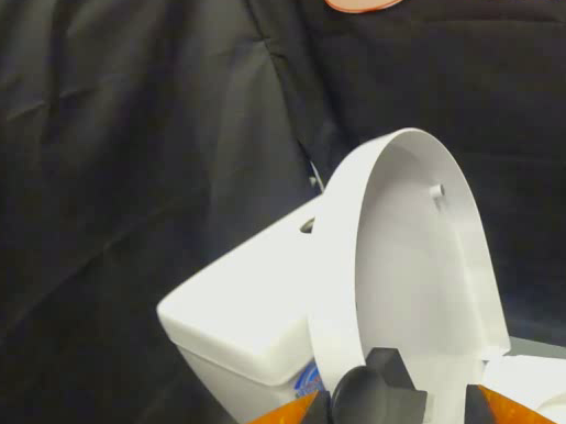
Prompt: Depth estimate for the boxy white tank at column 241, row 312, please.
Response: Roughly 23.1 cm.

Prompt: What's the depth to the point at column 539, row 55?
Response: Roughly 65.0 cm from the viewpoint.

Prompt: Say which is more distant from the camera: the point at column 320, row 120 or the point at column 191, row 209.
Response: I think the point at column 320, row 120.

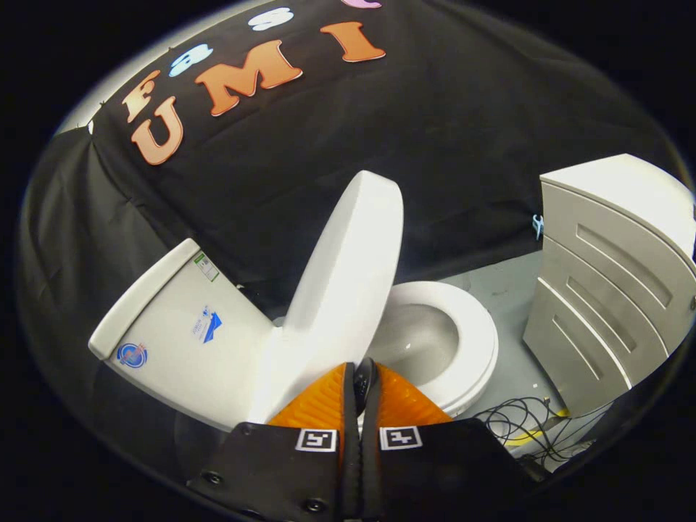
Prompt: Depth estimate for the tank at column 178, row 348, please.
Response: Roughly 32.0 cm.

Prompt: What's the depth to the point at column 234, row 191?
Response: Roughly 96.5 cm from the viewpoint.

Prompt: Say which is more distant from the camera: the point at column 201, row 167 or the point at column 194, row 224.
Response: I think the point at column 194, row 224.

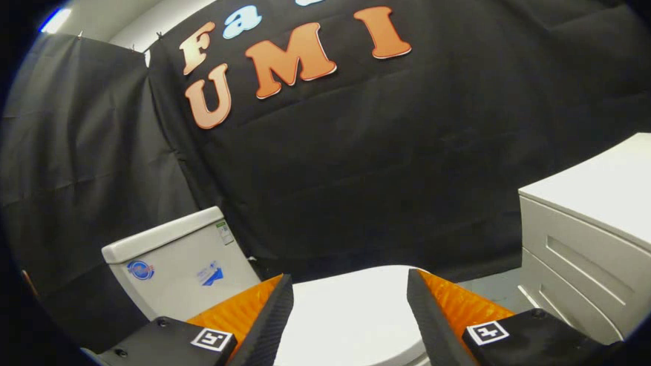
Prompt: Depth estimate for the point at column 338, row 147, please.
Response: Roughly 109.3 cm.

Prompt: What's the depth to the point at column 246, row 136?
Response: Roughly 121.5 cm from the viewpoint.

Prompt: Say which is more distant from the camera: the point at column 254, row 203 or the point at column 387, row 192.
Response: I think the point at column 254, row 203.

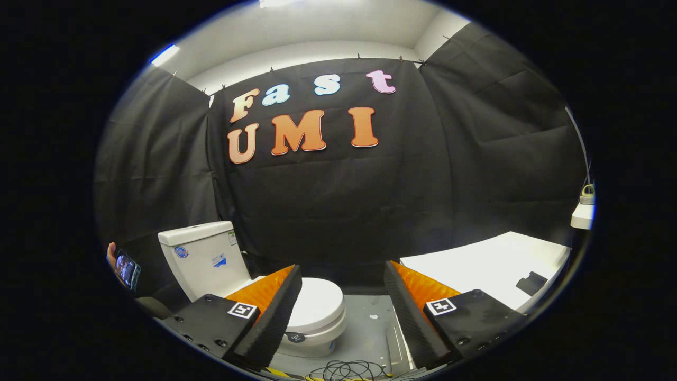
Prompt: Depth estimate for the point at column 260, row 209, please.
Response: Roughly 127.9 cm.

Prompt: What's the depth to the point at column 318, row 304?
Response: Roughly 49.7 cm from the viewpoint.

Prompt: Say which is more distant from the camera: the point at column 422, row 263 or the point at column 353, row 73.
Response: I think the point at column 353, row 73.

